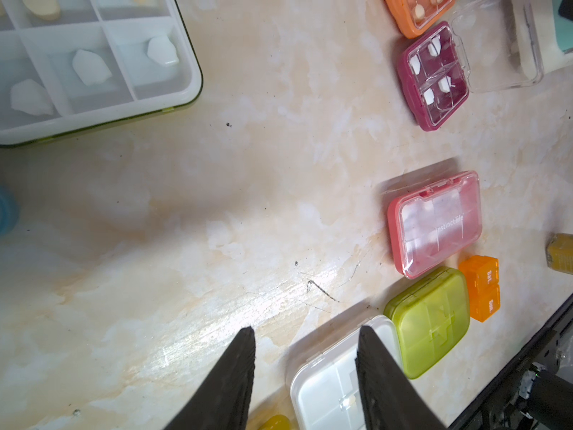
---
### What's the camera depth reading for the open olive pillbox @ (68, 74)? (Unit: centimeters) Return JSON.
{"value_cm": 10.9}

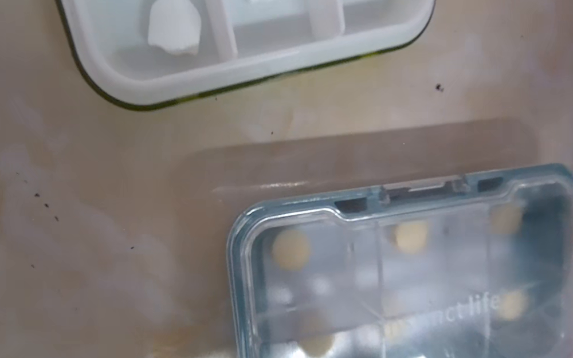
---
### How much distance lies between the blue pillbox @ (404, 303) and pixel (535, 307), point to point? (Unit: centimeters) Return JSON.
{"value_cm": 4.8}

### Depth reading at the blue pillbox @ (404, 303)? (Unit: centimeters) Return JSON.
{"value_cm": 12.0}

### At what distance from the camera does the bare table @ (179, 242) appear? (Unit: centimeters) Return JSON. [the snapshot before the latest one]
{"value_cm": 14.6}

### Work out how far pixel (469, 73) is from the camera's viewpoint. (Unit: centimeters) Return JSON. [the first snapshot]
{"value_cm": 23.8}

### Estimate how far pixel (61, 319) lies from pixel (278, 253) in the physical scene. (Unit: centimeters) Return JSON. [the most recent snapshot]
{"value_cm": 6.1}

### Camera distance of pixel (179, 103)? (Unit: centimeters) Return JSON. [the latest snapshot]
{"value_cm": 10.4}

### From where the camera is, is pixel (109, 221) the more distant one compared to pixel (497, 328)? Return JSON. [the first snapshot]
{"value": false}

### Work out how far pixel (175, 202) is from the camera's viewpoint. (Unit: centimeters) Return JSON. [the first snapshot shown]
{"value_cm": 14.4}

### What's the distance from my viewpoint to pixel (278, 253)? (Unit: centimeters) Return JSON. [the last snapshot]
{"value_cm": 10.6}

